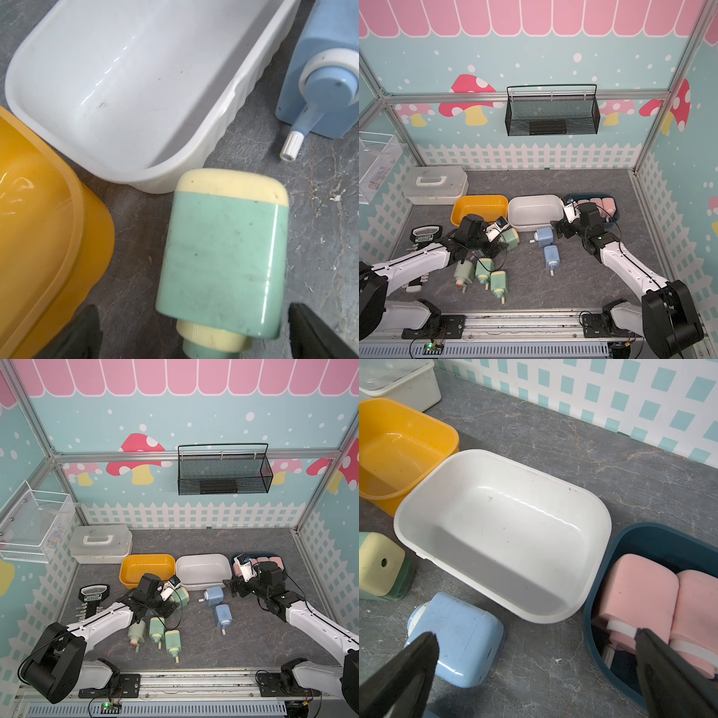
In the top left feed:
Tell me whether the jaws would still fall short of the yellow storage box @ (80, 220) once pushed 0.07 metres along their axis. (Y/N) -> N
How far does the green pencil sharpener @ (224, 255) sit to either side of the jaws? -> 0.014 metres to the right
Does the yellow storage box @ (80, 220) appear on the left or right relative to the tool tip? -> left
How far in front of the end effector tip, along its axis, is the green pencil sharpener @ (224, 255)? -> 0.009 metres
